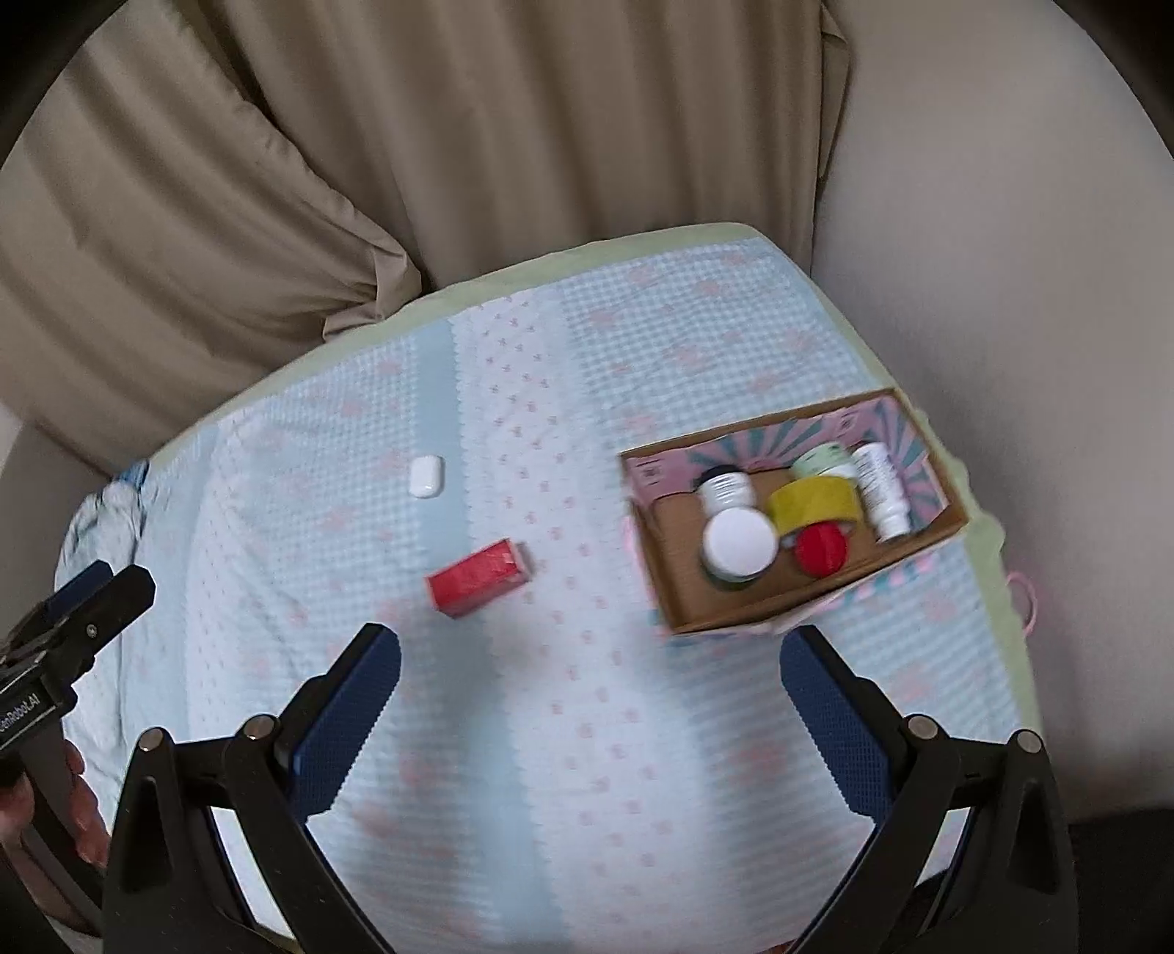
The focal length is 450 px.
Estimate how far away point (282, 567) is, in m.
0.549
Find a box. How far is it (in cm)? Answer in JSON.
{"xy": [662, 472], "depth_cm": 44.5}
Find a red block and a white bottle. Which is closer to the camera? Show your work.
Red block: pixel (486, 574), depth ≈ 45.7 cm
White bottle: pixel (882, 492), depth ≈ 39.6 cm
Depths: 39.6 < 45.7
Closer to the camera: white bottle
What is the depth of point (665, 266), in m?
0.661
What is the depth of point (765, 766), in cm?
34.6
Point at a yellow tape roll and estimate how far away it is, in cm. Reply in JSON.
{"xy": [821, 498], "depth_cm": 37.0}
